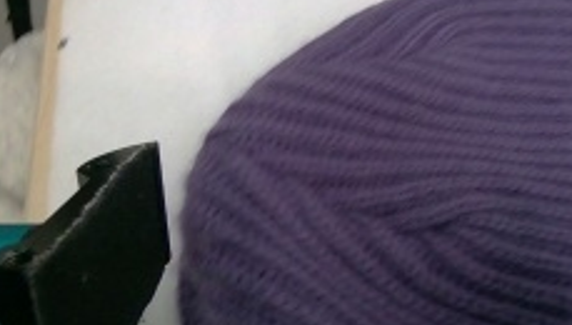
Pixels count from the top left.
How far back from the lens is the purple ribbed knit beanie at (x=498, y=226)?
Roughly 4.4 inches
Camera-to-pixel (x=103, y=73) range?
Roughly 6.4 inches
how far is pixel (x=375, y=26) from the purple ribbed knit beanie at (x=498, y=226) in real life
Roughly 2.5 inches
